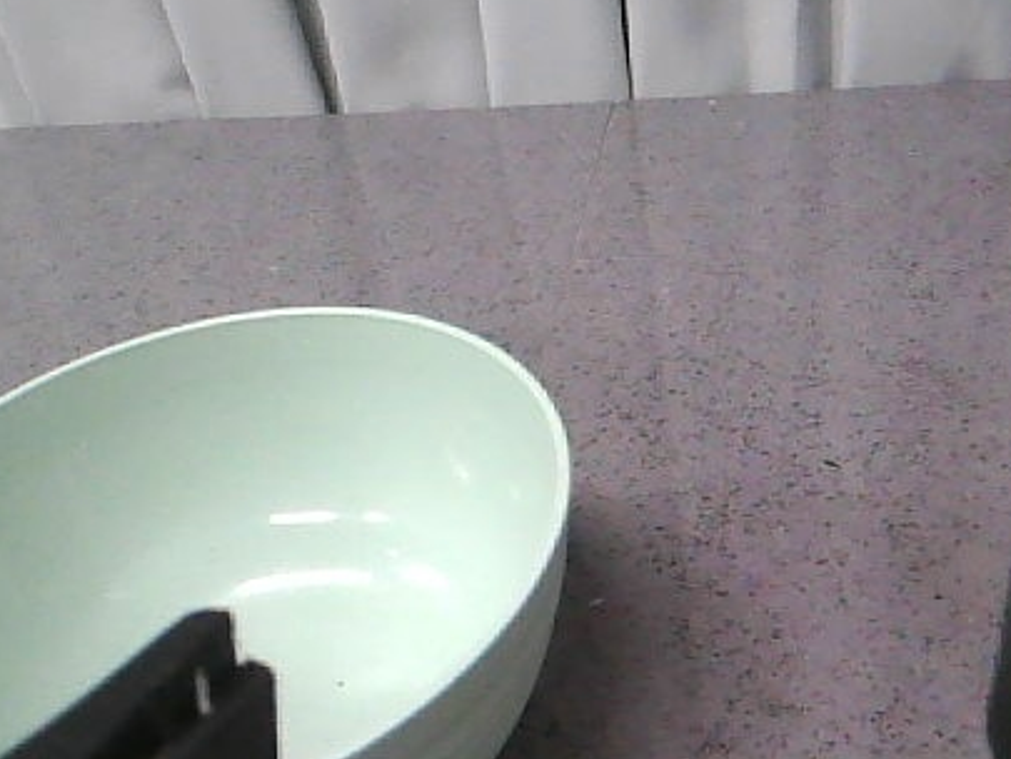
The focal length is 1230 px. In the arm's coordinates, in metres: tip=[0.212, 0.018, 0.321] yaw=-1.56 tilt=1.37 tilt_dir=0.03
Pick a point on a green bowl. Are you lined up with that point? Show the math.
Green bowl: pixel (188, 558)
Where the gripper would land if lowered straight down: below the image
Gap right in the image ≈ -0.166 m
Gap up in the image ≈ 0.231 m
Image right, in the arm's axes = (cos(yaw), sin(yaw)) = (cos(-1.56), sin(-1.56)) = (0.011, -1.000)
Image up, in the arm's axes = (-sin(yaw), cos(yaw)) = (1.000, 0.011)
Move = gap right · image right + gap up · image up = -0.166 · (0.011, -1.000) + 0.231 · (1.000, 0.011) = (0.229, 0.169) m
Goal = tip + move = (0.212, 0.018) + (0.229, 0.169) = (0.441, 0.187) m
Length of the move = √(0.229² + 0.169²) = 0.285 m
Lined up (within 0.02 m)? 0.285 ≥ 0.02, so no
